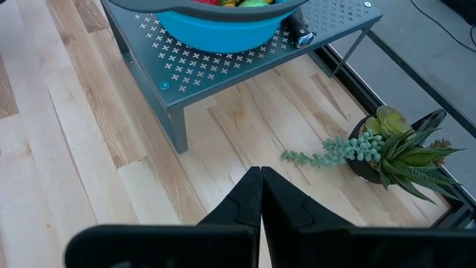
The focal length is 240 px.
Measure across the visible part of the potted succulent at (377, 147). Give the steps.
True size: about 11.1 cm
Edges: (368, 181), (389, 107)
Size in pixels = sqrt((389 - 368)^2 + (181 - 107)^2) = 77 px
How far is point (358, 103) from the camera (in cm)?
43.5
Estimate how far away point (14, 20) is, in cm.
41.6
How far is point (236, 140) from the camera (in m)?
0.372
